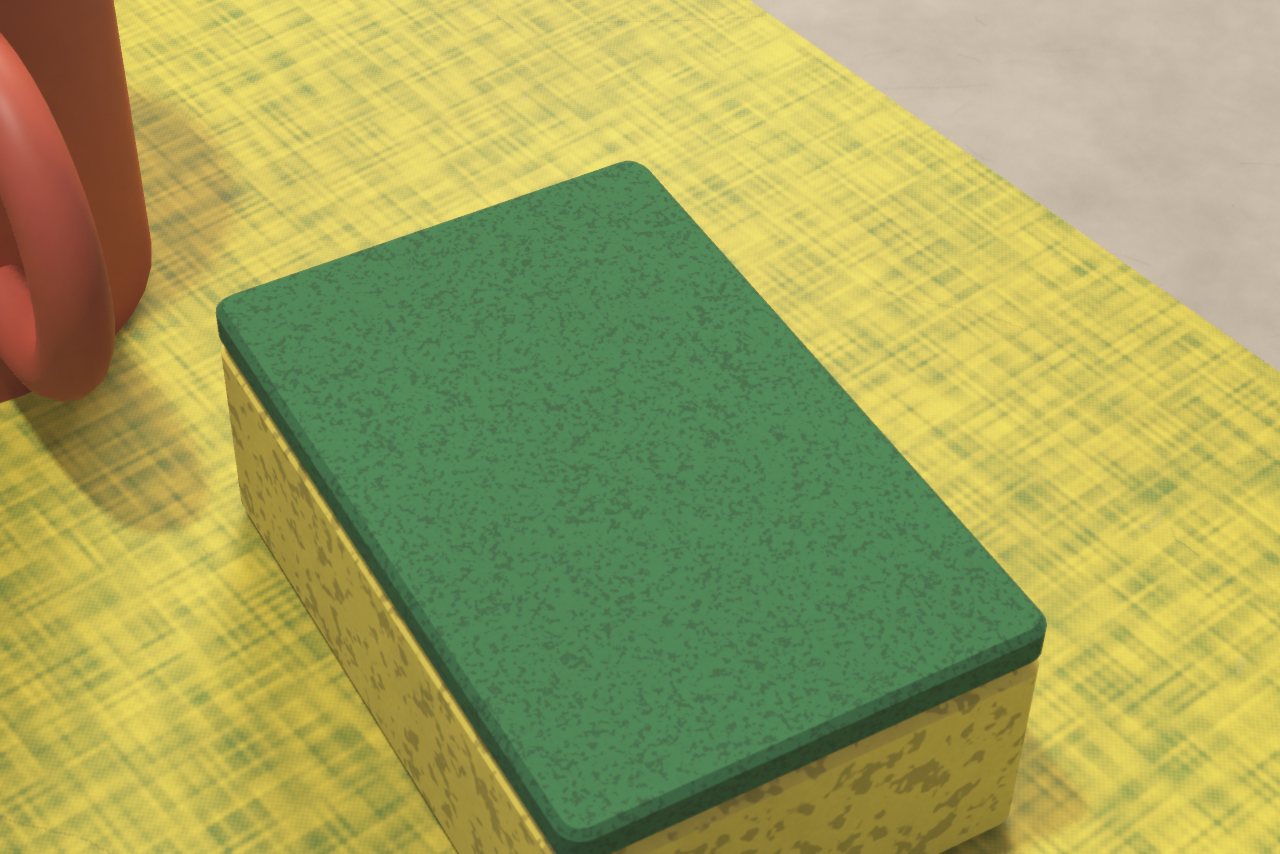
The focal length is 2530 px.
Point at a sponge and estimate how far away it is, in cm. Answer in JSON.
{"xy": [621, 544], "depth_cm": 29.8}
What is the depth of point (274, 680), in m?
0.332
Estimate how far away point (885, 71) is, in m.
1.453
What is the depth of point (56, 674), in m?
0.332
